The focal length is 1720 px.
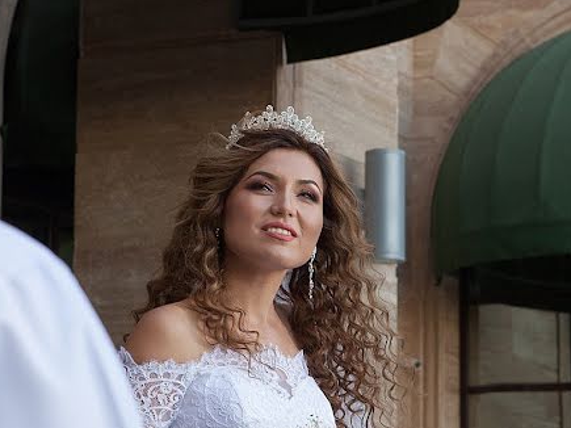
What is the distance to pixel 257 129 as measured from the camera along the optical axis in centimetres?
531

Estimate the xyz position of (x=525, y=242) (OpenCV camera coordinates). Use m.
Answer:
(1.62, 0.19, 11.70)

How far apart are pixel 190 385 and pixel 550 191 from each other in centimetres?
724

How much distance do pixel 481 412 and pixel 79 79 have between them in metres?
6.12

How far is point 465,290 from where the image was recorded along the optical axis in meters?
13.2

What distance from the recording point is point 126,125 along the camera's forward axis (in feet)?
25.9

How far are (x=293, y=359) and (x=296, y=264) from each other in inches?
10.9

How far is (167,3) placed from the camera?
315 inches

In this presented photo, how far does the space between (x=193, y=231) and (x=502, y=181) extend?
23.1 ft

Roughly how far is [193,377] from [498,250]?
733 centimetres

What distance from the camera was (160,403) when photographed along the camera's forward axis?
15.1 ft

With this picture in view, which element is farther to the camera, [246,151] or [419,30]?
[419,30]

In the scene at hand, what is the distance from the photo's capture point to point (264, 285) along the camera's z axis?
5.04 meters

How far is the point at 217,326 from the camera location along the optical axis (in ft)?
15.9

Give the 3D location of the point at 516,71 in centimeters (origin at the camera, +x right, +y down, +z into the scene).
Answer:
(170, -105, 1277)

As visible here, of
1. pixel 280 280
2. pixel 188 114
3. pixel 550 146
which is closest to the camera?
pixel 280 280

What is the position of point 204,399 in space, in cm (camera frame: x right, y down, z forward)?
(-22, 51, 470)

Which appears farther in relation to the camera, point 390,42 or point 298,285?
point 390,42

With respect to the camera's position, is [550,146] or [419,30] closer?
[419,30]

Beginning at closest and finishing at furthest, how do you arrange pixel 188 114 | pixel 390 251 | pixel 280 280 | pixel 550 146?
1. pixel 280 280
2. pixel 188 114
3. pixel 390 251
4. pixel 550 146

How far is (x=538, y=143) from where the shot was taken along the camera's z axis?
39.0 ft

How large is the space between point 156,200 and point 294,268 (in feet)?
8.15

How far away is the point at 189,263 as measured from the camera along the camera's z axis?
5.02 metres
